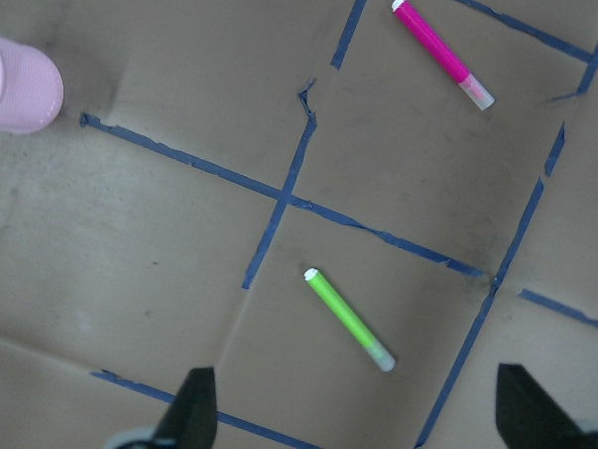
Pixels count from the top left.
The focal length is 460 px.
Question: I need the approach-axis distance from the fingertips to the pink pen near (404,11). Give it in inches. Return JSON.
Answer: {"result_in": 11.4}

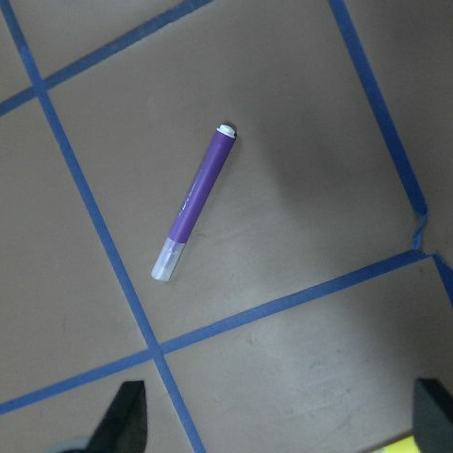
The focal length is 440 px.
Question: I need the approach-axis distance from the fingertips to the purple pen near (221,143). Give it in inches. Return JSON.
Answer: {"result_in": 7.2}

